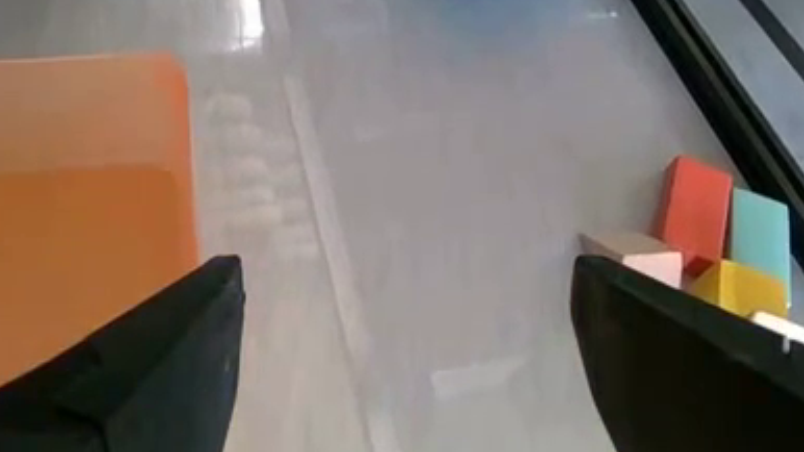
Could the gripper sweep through the whole left half of the photo and hit the tan block seen at (x=636, y=242)? Answer: no
Which side of the frame should the arm head for if it wants to avoid the tan block seen at (x=636, y=242): left or right? Answer: left
